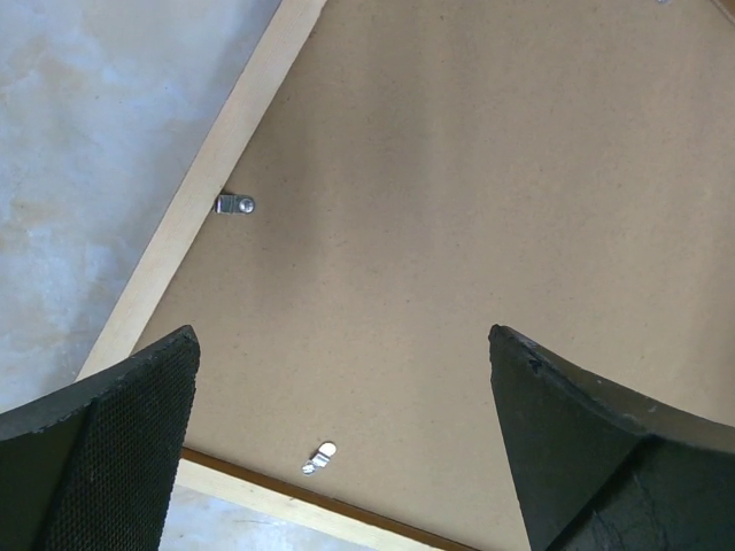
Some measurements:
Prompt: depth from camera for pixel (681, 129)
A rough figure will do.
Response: 26 centimeters

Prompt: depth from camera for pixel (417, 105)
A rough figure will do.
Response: 22 centimeters

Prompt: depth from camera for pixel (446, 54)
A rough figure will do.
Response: 22 centimeters

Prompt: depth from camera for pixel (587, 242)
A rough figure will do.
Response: 27 centimeters

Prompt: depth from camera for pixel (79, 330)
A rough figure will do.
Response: 22 centimeters

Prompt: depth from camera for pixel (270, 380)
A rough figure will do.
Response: 25 centimeters

